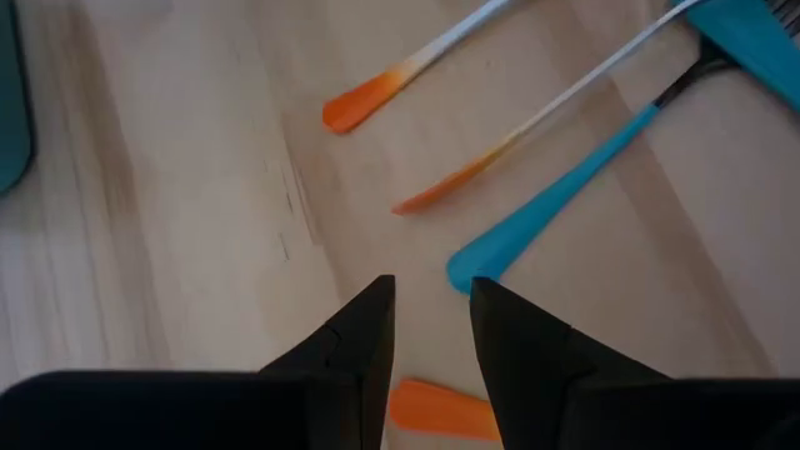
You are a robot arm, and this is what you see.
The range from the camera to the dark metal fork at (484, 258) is 16.2 cm.
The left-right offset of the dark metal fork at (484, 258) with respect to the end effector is 2.2 cm to the right.
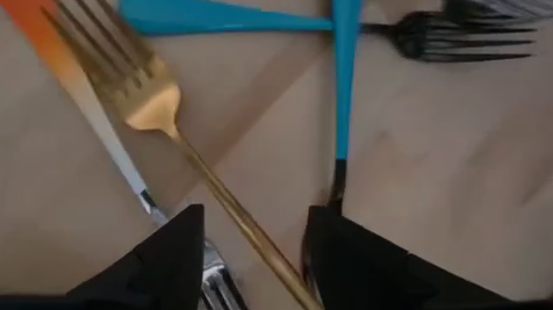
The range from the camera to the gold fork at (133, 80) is 15.3 cm.
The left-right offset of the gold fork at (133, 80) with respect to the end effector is 4.8 cm to the left.
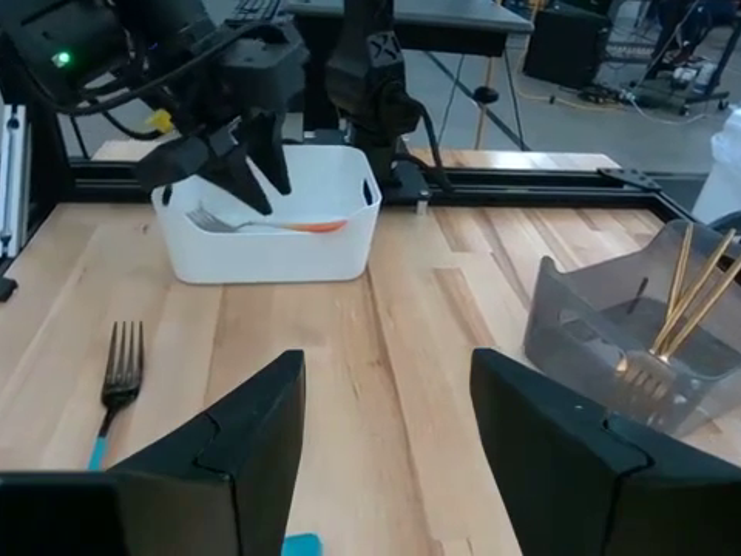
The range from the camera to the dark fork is 36.7 cm.
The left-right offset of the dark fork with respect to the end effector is 17.4 cm to the left.
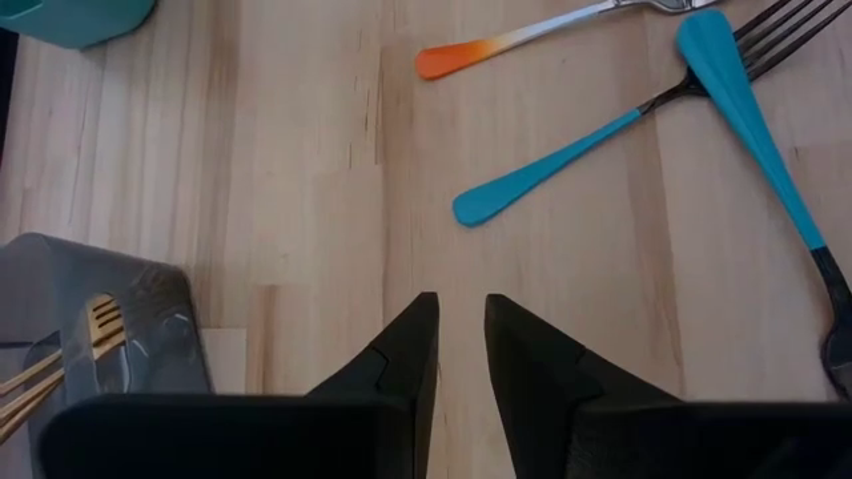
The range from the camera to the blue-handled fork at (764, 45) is 18.2 cm.
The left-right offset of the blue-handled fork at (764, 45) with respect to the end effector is 13.3 cm to the right.
